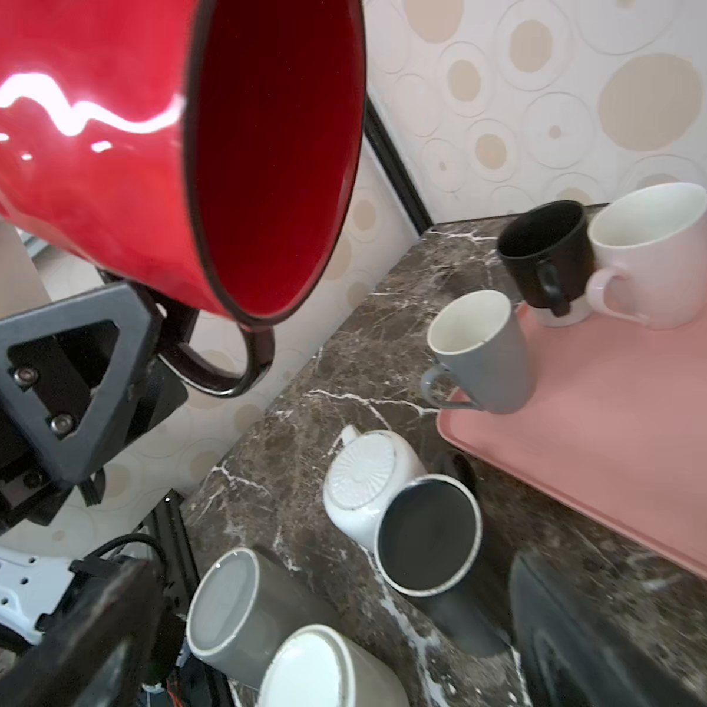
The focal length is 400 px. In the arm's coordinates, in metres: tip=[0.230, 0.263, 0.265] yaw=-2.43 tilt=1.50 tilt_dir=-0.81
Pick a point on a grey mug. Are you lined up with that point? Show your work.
Grey mug: pixel (482, 348)
Where the gripper would land if it went straight down: below the image
Gap right in the image: about 0.057 m
Gap up in the image: about 0.241 m
Image right, in the arm's axes = (cos(yaw), sin(yaw)) = (cos(-2.43), sin(-2.43)) = (-0.757, -0.653)
Image up, in the arm's axes = (-sin(yaw), cos(yaw)) = (0.653, -0.757)
Move = gap right * image right + gap up * image up = 0.057 * (-0.757, -0.653) + 0.241 * (0.653, -0.757) = (0.114, -0.220) m
Target = tip + move = (0.230, 0.263) + (0.114, -0.220) = (0.344, 0.043) m
Distance to move = sqrt(0.114^2 + (-0.220)^2) = 0.248 m
Lined up (within 0.02 m)? 0.248 >= 0.02, so no
